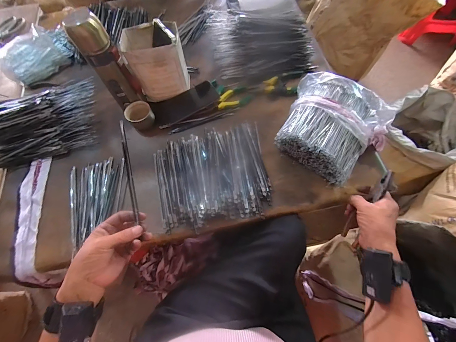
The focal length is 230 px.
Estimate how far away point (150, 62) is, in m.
0.512
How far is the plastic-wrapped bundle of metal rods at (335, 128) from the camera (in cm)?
50.3
